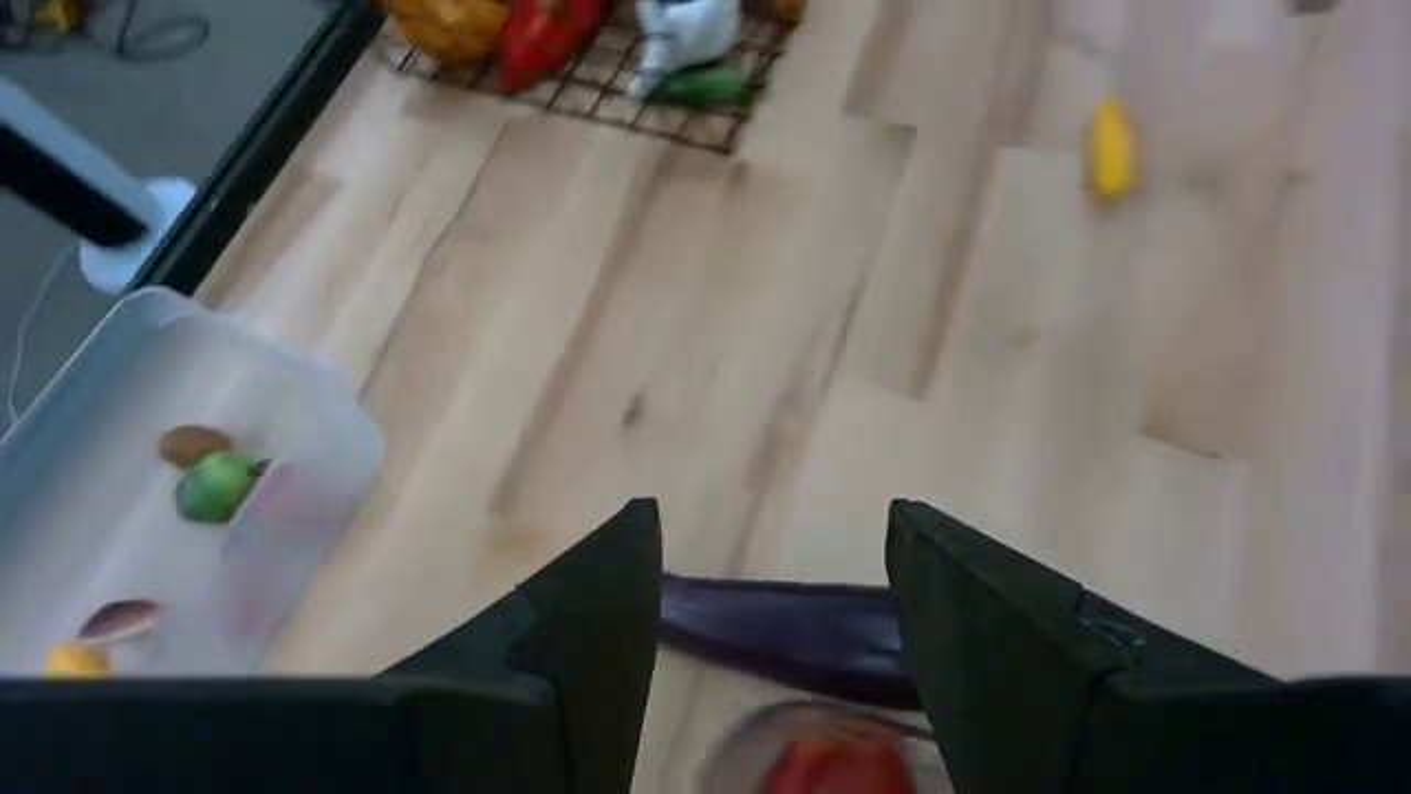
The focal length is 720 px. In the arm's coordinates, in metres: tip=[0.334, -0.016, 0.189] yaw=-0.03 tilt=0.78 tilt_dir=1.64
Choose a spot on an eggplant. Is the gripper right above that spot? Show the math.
Eggplant: pixel (796, 629)
Spot straight below the gripper: (788, 644)
Offset right in the image: about 0.003 m
Offset up in the image: about 0.005 m
Image right, in the arm's axes = (cos(yaw), sin(yaw)) = (cos(-0.03), sin(-0.03)) = (1.000, -0.030)
Image up, in the arm's axes = (-sin(yaw), cos(yaw)) = (0.030, 1.000)
Move = offset right * image right + offset up * image up = 0.003 * (1.000, -0.030) + 0.005 * (0.030, 1.000) = (0.003, 0.005) m
Target = tip + move = (0.334, -0.016) + (0.003, 0.005) = (0.337, -0.011) m
Distance to move = sqrt(0.003^2 + 0.005^2) = 0.006 m
Lined up (within 0.02 m)? 0.006 < 0.02, so yes
